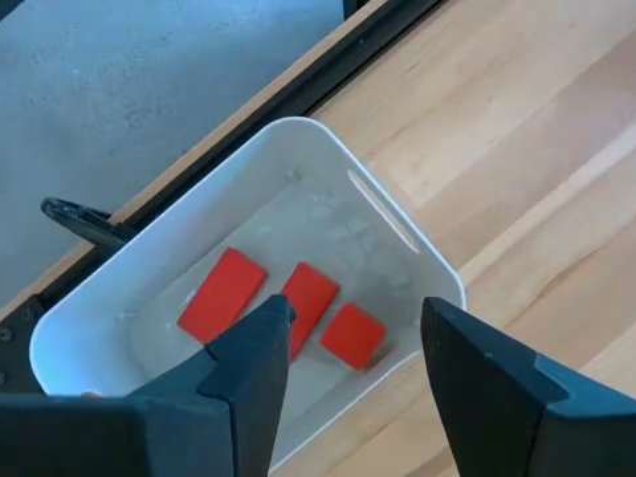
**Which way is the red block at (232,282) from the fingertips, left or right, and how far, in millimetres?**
I'd say 65 mm left.

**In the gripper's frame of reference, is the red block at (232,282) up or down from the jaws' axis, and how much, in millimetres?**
Move the gripper 62 mm down.

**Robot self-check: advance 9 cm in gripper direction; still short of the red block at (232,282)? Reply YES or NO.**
YES

